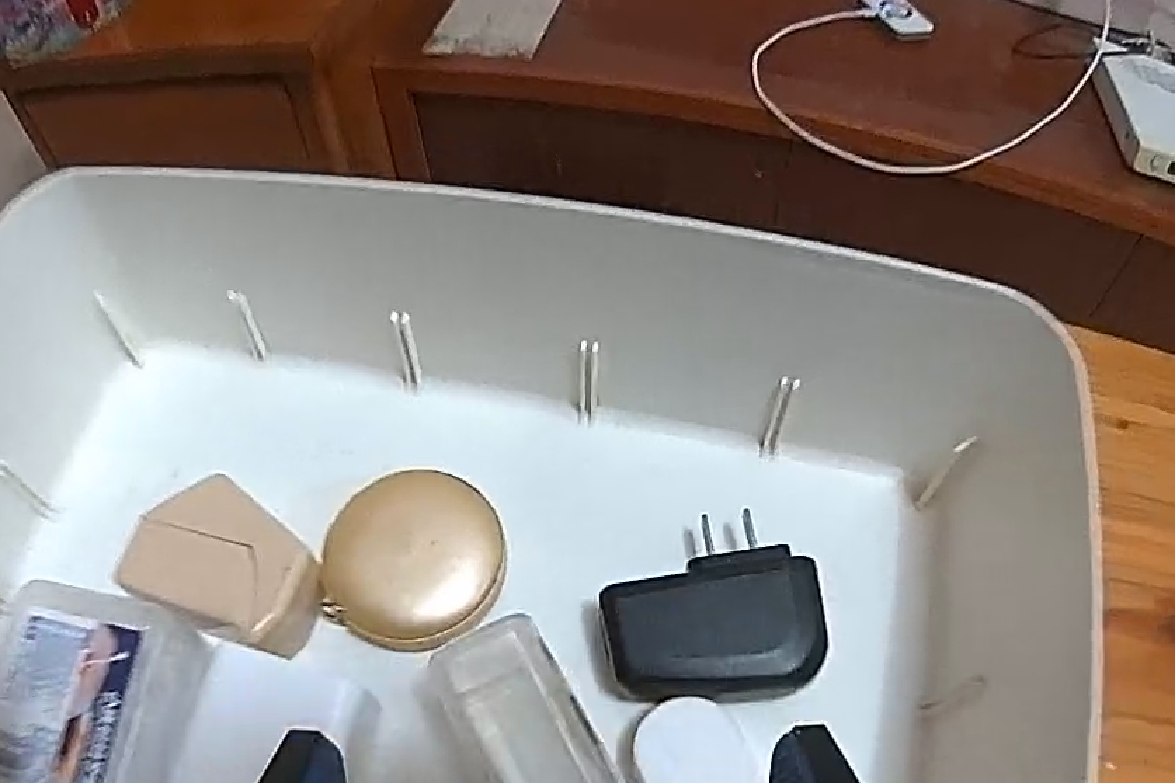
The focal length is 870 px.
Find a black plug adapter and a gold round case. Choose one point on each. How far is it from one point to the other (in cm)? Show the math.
Black plug adapter: at (715, 626), depth ≈ 21.8 cm
Gold round case: at (414, 557), depth ≈ 23.6 cm
Gap across the image ≈ 8.1 cm
Depth gap = 23.6 − 21.8 = 1.8 cm
Distance = √(gap across the image² + depth gap²) = √(8.1² + 1.8²) = 8.3 cm
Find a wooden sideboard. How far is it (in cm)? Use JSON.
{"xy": [828, 90], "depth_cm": 78.4}
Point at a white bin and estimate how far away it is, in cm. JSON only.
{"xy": [479, 261], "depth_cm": 22.6}
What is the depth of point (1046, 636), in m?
0.168
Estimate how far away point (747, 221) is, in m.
0.924
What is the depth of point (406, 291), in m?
0.243
